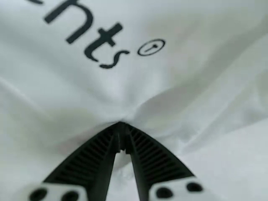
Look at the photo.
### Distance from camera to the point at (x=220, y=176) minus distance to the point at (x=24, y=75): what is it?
With the point at (x=24, y=75) set to zero depth, the point at (x=220, y=176) sits at 21 mm.

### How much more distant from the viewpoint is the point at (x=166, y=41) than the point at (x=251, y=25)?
Subtracting the depth of the point at (x=251, y=25) from that of the point at (x=166, y=41) gives 26 mm.

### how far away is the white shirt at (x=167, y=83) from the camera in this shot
The white shirt at (x=167, y=83) appears at a camera distance of 139 mm.

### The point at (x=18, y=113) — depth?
The distance from the camera to the point at (x=18, y=113) is 118 mm.

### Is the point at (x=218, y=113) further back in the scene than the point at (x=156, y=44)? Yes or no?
yes

